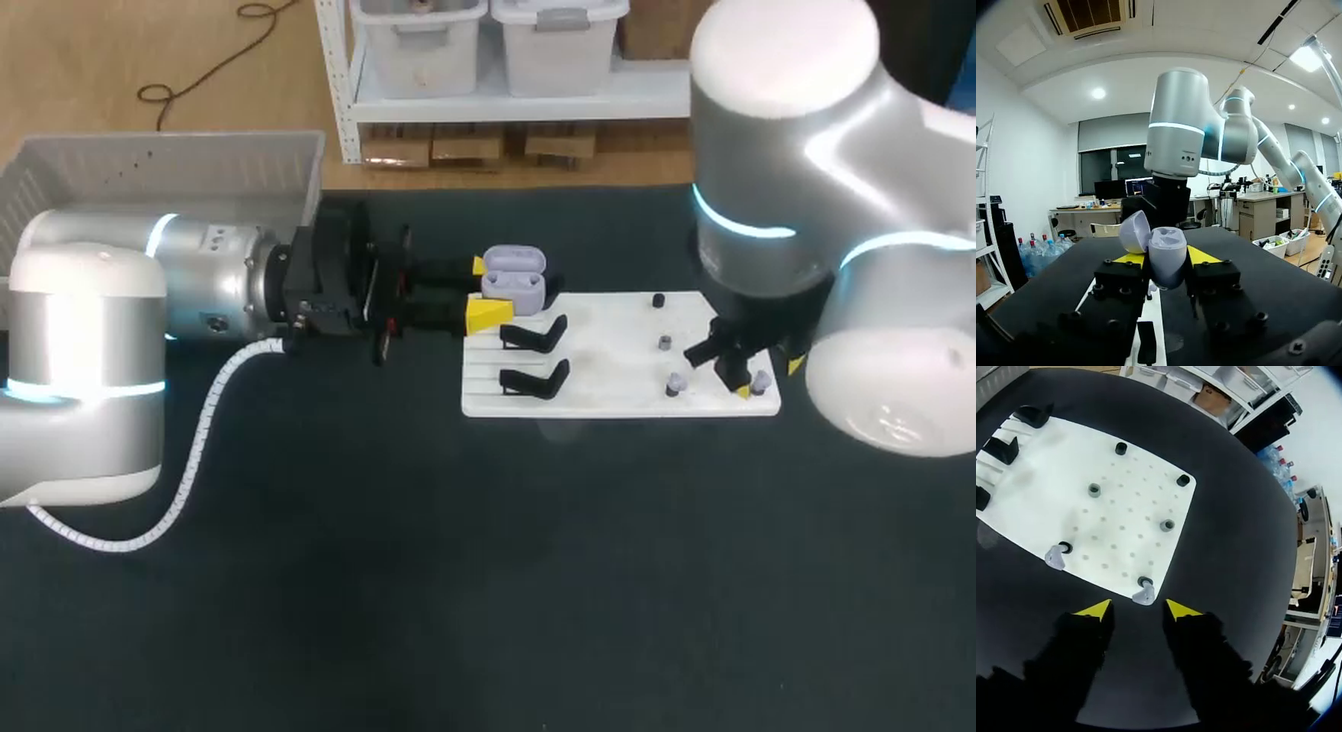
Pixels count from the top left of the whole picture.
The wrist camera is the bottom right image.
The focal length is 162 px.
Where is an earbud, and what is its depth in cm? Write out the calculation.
Position in the image: (1143, 593)
Edge pixels: (1139, 604), (1153, 585)
Span in pixels = sqrt((1153 - 1139)^2 + (604 - 585)^2) = 24 px
True span ≈ 1.9 cm
Depth = focal length * true span / span in pixels = 162 * 1.9 / 24 = 12.8 cm
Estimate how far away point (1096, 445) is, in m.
0.154
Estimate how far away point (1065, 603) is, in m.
0.136
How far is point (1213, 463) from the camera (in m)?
0.208
